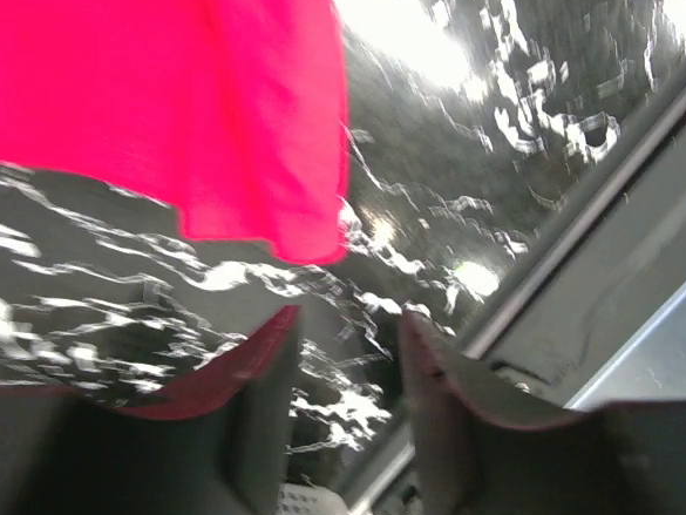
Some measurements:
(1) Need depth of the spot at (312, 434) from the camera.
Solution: Roughly 36.7 cm
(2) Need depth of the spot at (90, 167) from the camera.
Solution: Roughly 23.4 cm
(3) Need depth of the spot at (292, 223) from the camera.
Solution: Roughly 23.8 cm
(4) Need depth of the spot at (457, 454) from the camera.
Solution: Roughly 6.6 cm
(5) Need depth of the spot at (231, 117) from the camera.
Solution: Roughly 22.7 cm
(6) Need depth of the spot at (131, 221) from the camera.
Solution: Roughly 25.5 cm
